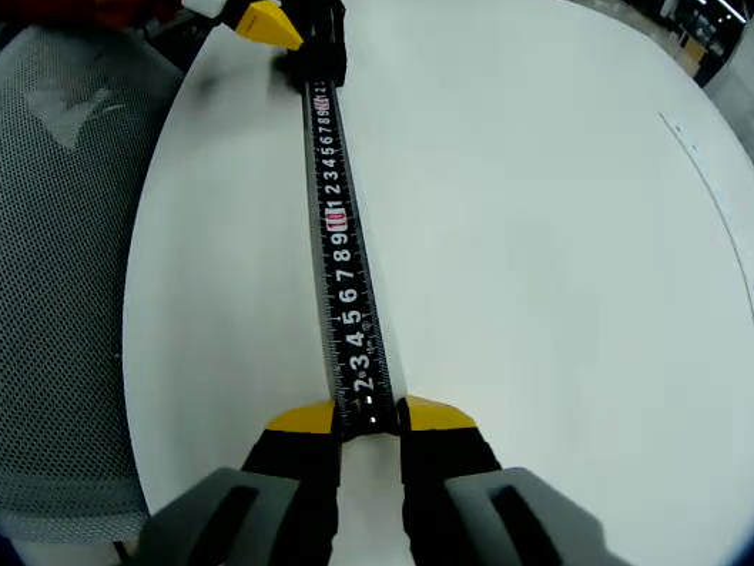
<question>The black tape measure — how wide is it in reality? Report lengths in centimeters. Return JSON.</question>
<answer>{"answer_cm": 2.3}</answer>
